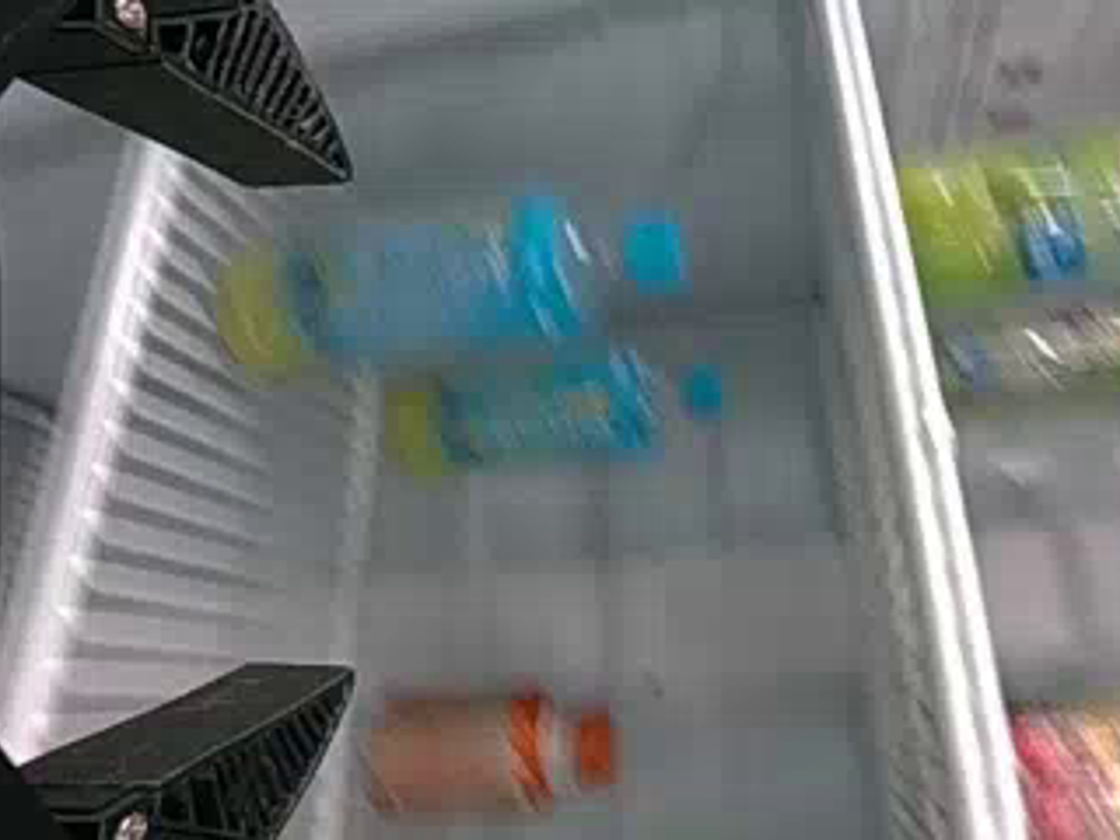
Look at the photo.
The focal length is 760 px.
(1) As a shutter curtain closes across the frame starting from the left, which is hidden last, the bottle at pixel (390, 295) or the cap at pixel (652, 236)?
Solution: the cap
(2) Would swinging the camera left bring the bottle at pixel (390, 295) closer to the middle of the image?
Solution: yes
